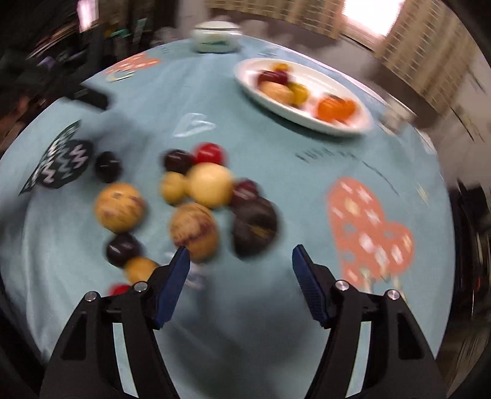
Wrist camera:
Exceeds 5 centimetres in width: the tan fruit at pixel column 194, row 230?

No.

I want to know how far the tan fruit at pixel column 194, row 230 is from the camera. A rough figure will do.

Roughly 13 centimetres.

